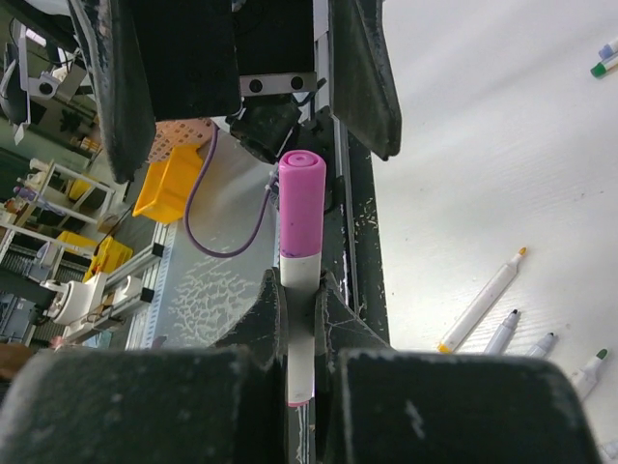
is pixel column 581, row 441 nearer to camera compared to pixel column 545, row 72
Yes or no? yes
Out of pixel column 322, row 138 and pixel column 592, row 170, which is closer in? pixel column 592, row 170
Estimate depth: pixel column 387, row 326. I need it in m. Digits only. 0.393
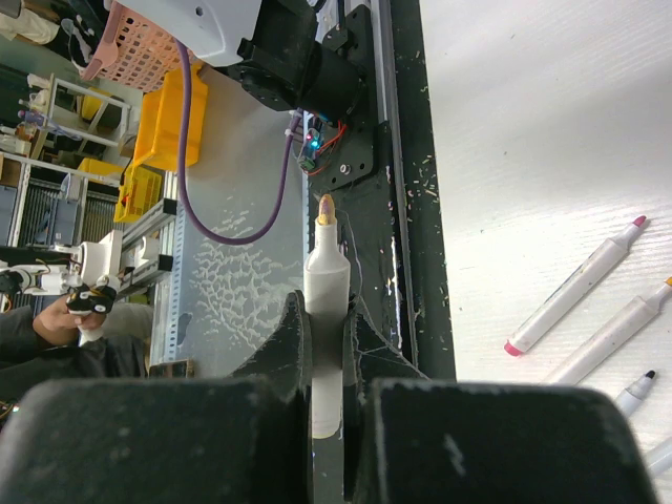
is pixel column 91, row 250 nearer to camera compared to pixel column 461, row 244
Yes or no? no
Out of pixel column 602, row 351 and pixel column 202, row 465, which is closer in? pixel column 202, row 465
Estimate depth: pixel column 502, row 185. I need it in m. Digits only. 0.295
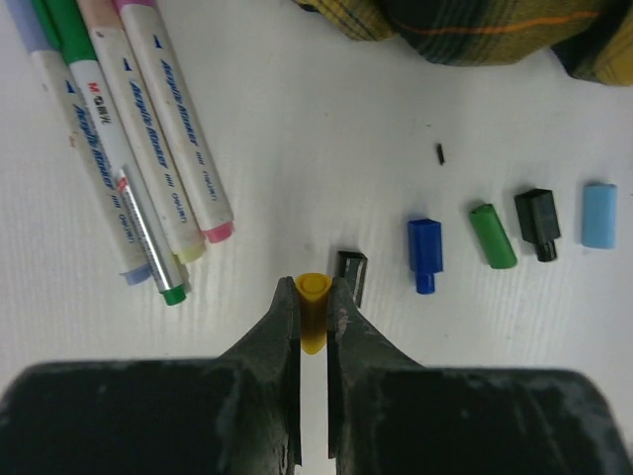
is pixel column 452, row 386 nearer to camera compared to pixel column 61, row 297
Yes or no? yes
Out of pixel column 550, row 414 and pixel column 175, row 306, which is closer in? pixel column 550, row 414
Estimate depth: pixel column 52, row 328. I need it in m. Digits only. 0.167
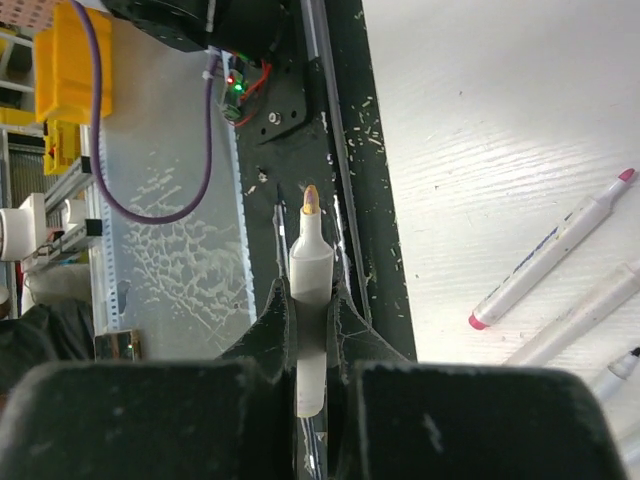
is pixel column 282, row 185 nearer to camera compared to pixel column 548, row 307
Yes or no? no
Out of pixel column 214, row 451 and pixel column 301, row 293, which is closer in? pixel column 214, row 451
Estimate depth: pixel column 620, row 94. I need it in m. Digits only. 0.185
